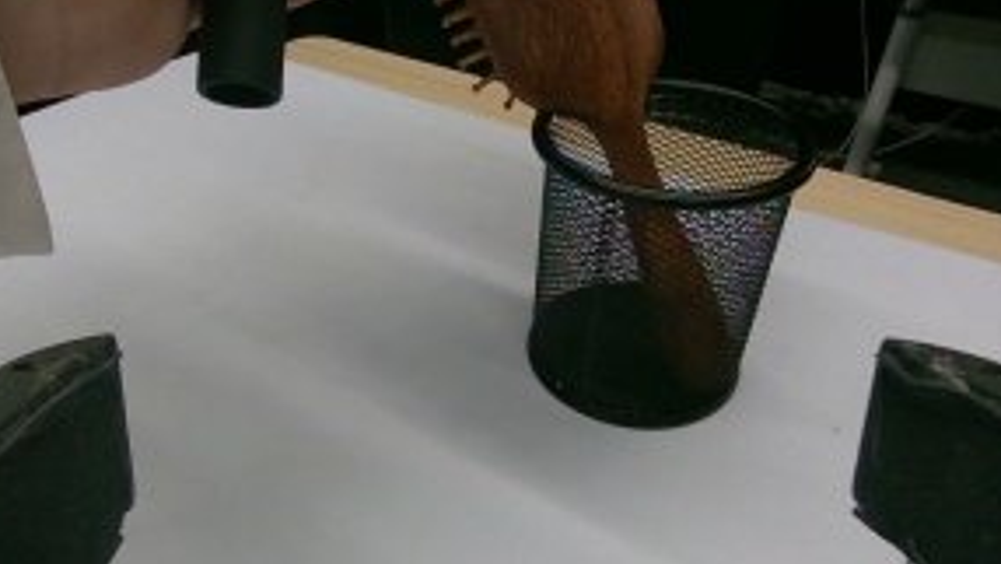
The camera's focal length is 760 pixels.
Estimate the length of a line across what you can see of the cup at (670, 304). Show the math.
Real span ≈ 12.5 cm
Edges: (668, 426), (674, 83)
Span in pixels = √((674 - 668)² + (426 - 83)²) = 343 px
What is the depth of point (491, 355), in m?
0.311
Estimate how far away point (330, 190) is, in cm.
41.9
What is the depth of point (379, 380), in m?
0.302
